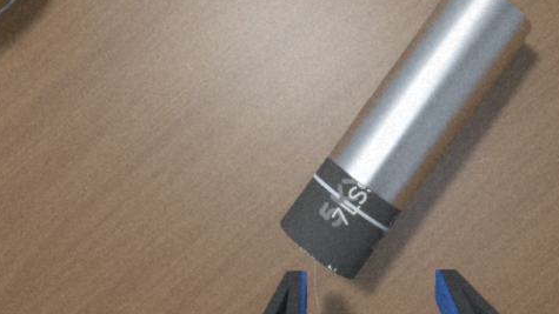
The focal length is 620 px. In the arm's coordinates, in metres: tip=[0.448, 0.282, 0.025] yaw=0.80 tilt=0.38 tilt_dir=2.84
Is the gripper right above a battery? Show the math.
Battery: pixel (406, 126)
Where the gripper would land: (377, 277)
Offset right in the picture ≈ 0.010 m
Offset up in the picture ≈ 0.033 m
Picture right, in the arm's axes = (cos(yaw), sin(yaw)) = (cos(0.80), sin(0.80)) = (0.697, 0.717)
Picture up, in the arm's axes = (-sin(yaw), cos(yaw)) = (-0.717, 0.697)
Move = offset right · picture right + offset up · picture up = 0.010 · (0.697, 0.717) + 0.033 · (-0.717, 0.697) = (-0.017, 0.030) m
Goal = tip + move = (0.448, 0.282) + (-0.017, 0.030) = (0.431, 0.312) m
Distance to move = √((-0.017)² + 0.030²) = 0.034 m
Lined up (within 0.02 m)? 0.034 ≥ 0.02, so no
